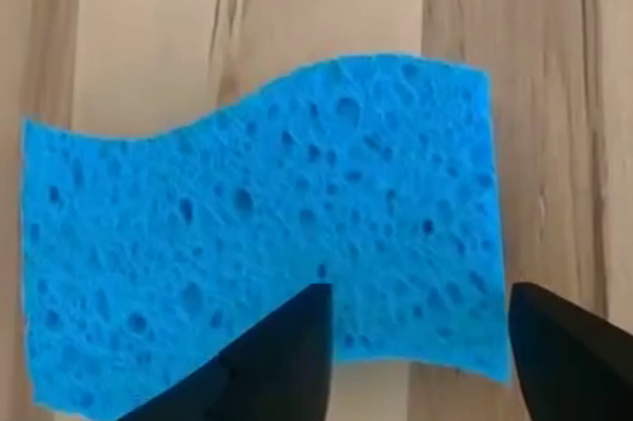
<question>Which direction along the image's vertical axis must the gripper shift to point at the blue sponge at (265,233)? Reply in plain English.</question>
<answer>Needs to go up.</answer>
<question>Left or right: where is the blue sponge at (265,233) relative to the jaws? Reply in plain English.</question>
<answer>Looks like left.</answer>
